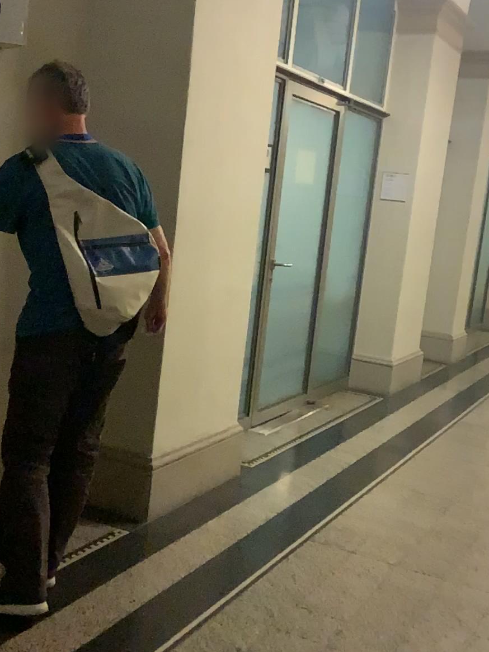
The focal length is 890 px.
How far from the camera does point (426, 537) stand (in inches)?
158

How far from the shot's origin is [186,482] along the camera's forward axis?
4.41 metres

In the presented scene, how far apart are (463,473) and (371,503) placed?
82 centimetres

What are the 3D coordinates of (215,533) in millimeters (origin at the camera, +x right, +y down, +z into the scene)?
(-121, 883, 3825)

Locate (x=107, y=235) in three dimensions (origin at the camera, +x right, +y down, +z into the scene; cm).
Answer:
(-45, -30, 296)

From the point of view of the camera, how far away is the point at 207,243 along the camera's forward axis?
4110 mm

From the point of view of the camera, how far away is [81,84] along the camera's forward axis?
3865 millimetres

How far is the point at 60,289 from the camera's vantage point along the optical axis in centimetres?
295

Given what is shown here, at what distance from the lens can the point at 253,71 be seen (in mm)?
4173

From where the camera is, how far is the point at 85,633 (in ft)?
9.38

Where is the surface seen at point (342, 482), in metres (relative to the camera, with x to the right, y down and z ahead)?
(0.51, 0.82, 4.65)

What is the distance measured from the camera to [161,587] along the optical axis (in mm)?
3250

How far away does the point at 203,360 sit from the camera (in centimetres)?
426
